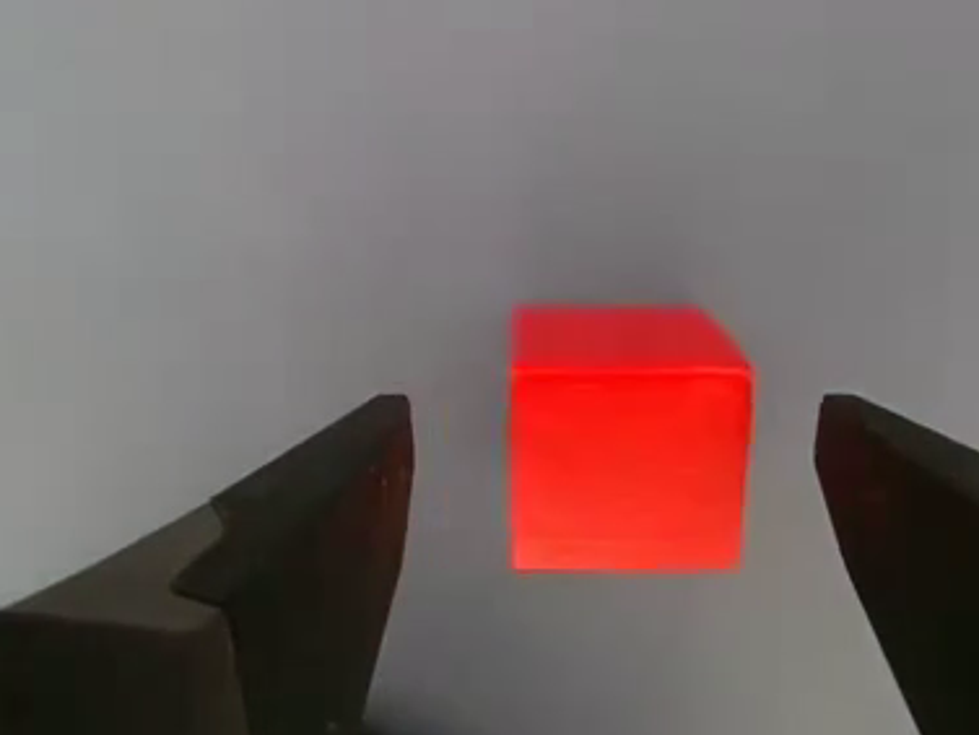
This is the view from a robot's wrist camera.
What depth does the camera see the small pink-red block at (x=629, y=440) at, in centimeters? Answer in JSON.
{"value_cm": 10.4}

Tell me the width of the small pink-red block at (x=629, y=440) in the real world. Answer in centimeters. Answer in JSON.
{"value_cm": 3.0}

